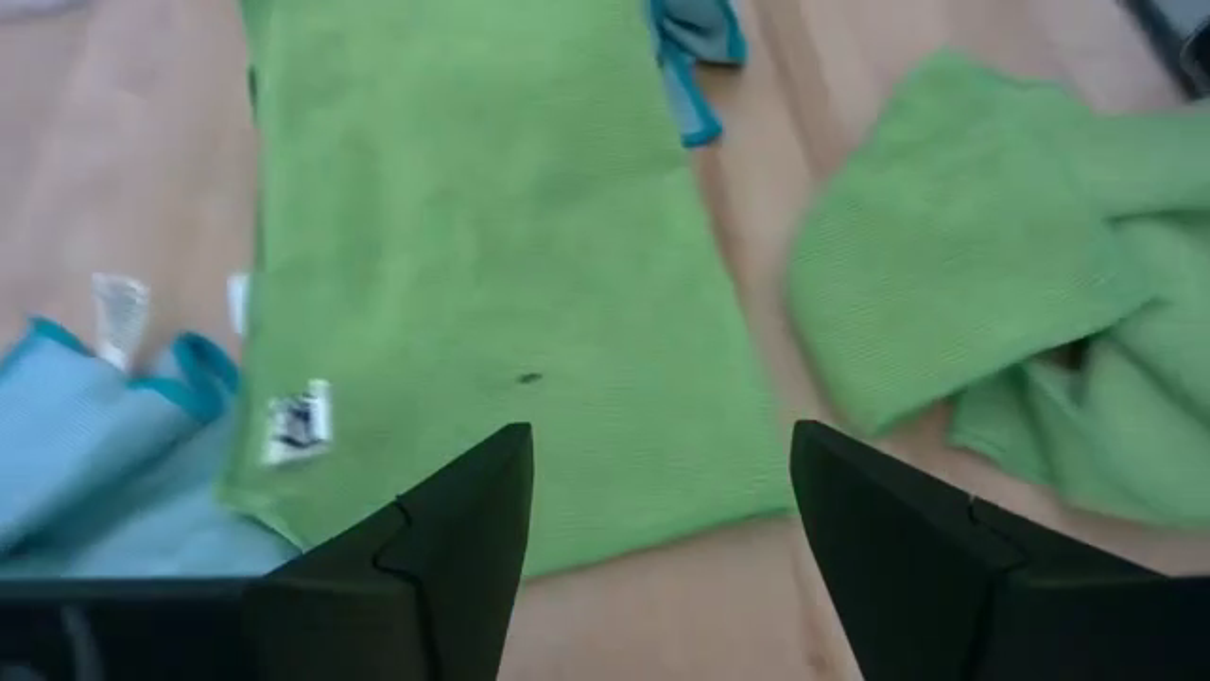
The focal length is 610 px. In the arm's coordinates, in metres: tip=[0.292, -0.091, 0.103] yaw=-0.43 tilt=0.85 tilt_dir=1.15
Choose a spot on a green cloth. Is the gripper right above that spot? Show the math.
Green cloth: at (475, 248)
Going straight down, the gripper lands at: (644, 560)
Gap right in the picture ≈ -0.068 m
Gap up in the picture ≈ 0.124 m
Picture right, in the arm's axes = (cos(yaw), sin(yaw)) = (cos(-0.43), sin(-0.43)) = (0.909, -0.417)
Picture up, in the arm's axes = (-sin(yaw), cos(yaw)) = (0.417, 0.909)
Move = gap right × picture right + gap up × picture up = -0.068 × (0.909, -0.417) + 0.124 × (0.417, 0.909) = (-0.010, 0.141) m
Target = tip + move = (0.292, -0.091) + (-0.010, 0.141) = (0.282, 0.050) m
Length of the move = √((-0.010)² + 0.141²) = 0.141 m
Lined up (within 0.02 m)? 0.141 ≥ 0.02, so no
